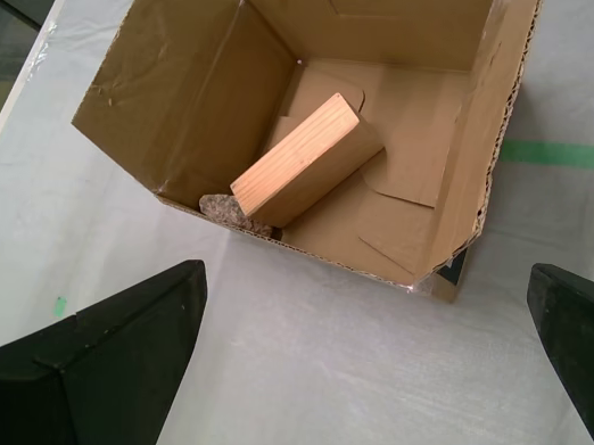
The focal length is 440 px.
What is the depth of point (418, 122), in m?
0.39
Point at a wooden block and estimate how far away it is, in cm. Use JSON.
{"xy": [333, 141], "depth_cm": 34.6}
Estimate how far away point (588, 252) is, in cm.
30.8
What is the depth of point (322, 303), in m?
0.38
